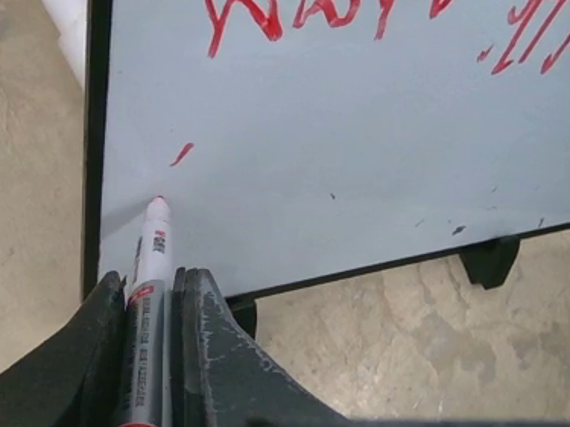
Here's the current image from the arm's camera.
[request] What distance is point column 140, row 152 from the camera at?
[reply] 7.9 inches
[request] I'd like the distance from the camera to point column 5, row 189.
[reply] 11.3 inches
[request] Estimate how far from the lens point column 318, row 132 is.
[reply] 9.1 inches
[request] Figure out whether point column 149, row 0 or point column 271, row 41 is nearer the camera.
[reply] point column 149, row 0
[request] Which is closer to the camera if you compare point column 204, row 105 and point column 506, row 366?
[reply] point column 204, row 105
